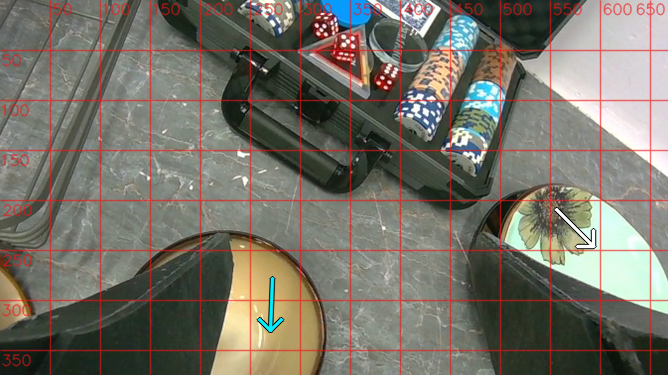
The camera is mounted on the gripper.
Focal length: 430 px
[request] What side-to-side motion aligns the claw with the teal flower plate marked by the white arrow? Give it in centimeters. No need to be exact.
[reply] right 23
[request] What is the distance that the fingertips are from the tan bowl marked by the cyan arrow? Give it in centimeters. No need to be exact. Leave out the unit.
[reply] 15
